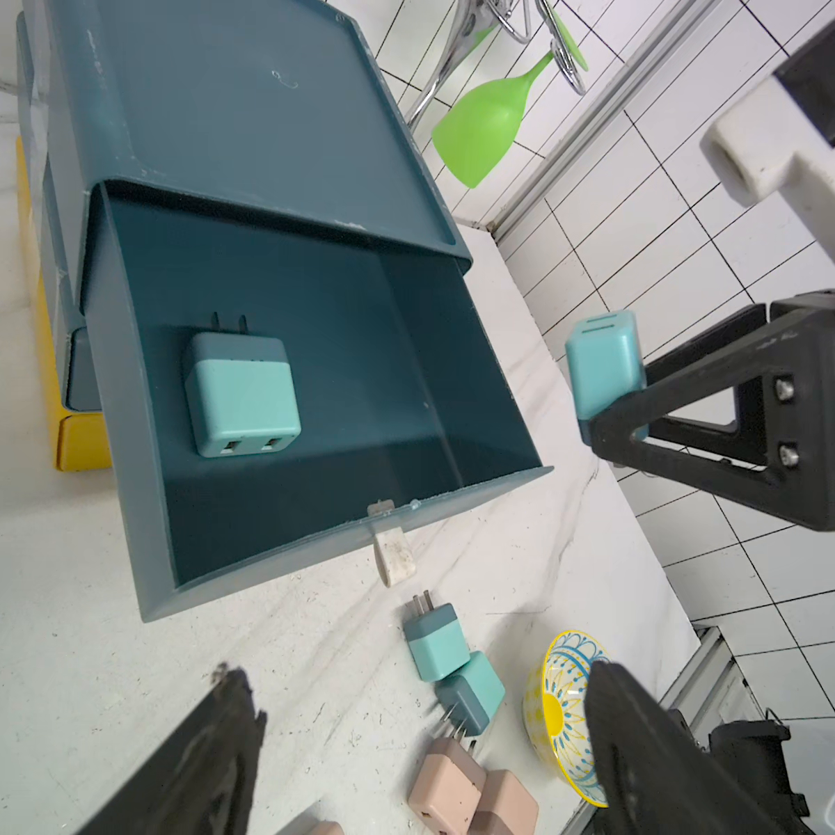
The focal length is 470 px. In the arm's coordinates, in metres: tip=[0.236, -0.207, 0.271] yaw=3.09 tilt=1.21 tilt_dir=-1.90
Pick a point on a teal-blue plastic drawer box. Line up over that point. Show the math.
Teal-blue plastic drawer box: pixel (243, 186)
Spot straight below the gripper: (137, 755)
Gap right in the image ≈ -0.059 m (measured in the arm's xy plane; from this camera angle, the point appears right of the landing spot)
Gap up in the image ≈ 0.158 m
Image right, in the arm's axes = (cos(yaw), sin(yaw)) = (cos(3.09), sin(3.09)) = (-0.999, 0.052)
Image up, in the arm's axes = (-sin(yaw), cos(yaw)) = (-0.052, -0.999)
Move = gap right * image right + gap up * image up = -0.059 * (-0.999, 0.052) + 0.158 * (-0.052, -0.999) = (0.051, -0.161) m
New position = tip + move = (0.236, -0.207) + (0.051, -0.161) = (0.287, -0.368) m
Length of the move = sqrt(0.051^2 + (-0.161)^2) = 0.169 m
Lined up before the move (within 0.02 m)? 0.169 >= 0.02, so no
